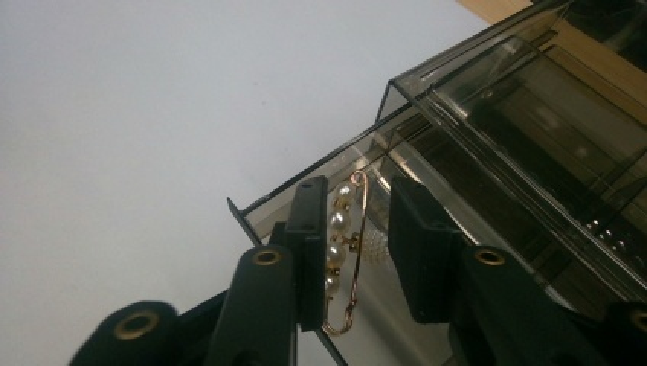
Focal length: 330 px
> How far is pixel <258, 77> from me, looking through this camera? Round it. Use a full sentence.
Relative to the camera, pixel <258, 77> sits at a depth of 25 cm.
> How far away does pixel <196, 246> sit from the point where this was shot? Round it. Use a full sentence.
The camera sees pixel <196, 246> at a depth of 19 cm.
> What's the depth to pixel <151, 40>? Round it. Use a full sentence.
From the lens, pixel <151, 40> is about 26 cm away.
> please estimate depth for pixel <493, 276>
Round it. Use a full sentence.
In this image, the depth of pixel <493, 276> is roughly 6 cm.
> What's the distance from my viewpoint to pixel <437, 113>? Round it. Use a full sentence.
Along the camera's viewing axis, pixel <437, 113> is 11 cm out.
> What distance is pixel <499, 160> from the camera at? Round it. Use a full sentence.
The depth of pixel <499, 160> is 11 cm.
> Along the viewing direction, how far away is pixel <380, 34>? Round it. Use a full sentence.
Pixel <380, 34> has a depth from the camera of 28 cm.
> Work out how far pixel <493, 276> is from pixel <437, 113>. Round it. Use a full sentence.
Pixel <437, 113> lies at a distance from pixel <493, 276> of about 6 cm.
